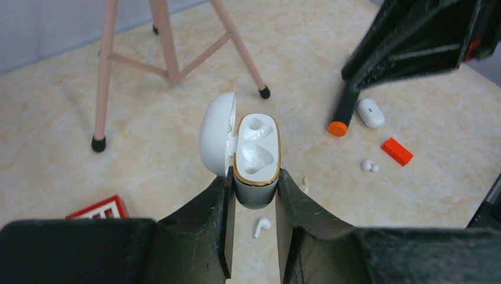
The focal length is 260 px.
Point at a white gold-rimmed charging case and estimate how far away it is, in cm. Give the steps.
Location: (249, 144)
Opposite edges: (207, 109), (277, 182)
Apparent size = sqrt((277 - 207)^2 + (182 - 109)^2) = 101 px
Actual size ≈ 4.8 cm
Distance from the camera = focal length * actual size / apparent size = 260 * 4.8 / 101 = 12.4 cm
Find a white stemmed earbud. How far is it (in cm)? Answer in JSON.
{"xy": [263, 223], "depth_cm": 36.8}
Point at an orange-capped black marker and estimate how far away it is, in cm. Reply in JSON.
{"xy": [338, 126], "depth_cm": 44.7}
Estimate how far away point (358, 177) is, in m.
0.43
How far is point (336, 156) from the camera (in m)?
0.45
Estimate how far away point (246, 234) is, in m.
0.36
